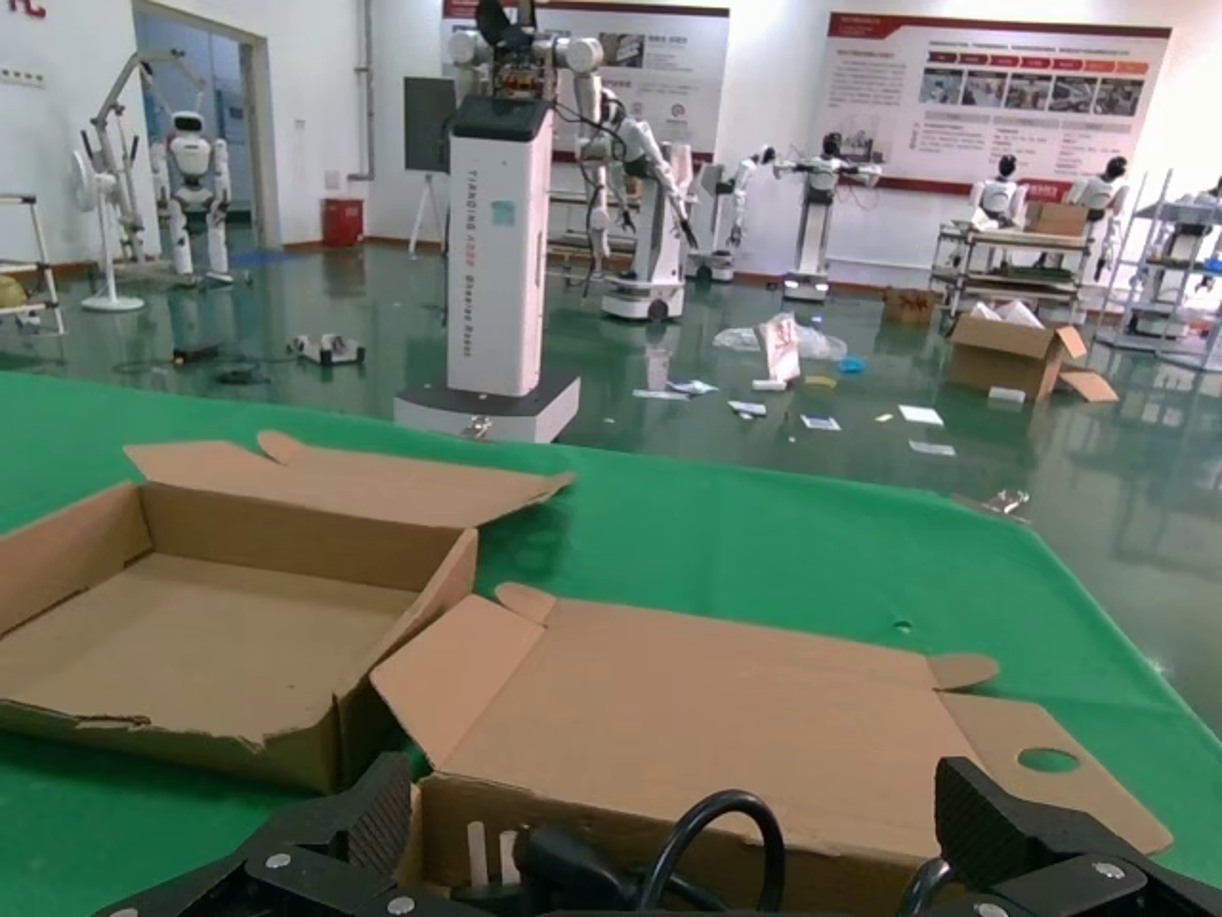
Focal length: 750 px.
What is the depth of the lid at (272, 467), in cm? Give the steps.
Real size ~ 30.5 cm
Endpoints: (127, 447), (528, 504)
Size in the image = sqrt((528 - 127)**2 + (504 - 447)**2) = 405 px
Distance from the camera = focal length * real size / size in the image = 750 * 30.5 / 405 = 56.5 cm
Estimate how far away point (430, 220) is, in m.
6.895
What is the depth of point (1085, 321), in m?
6.010
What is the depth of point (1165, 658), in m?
1.886
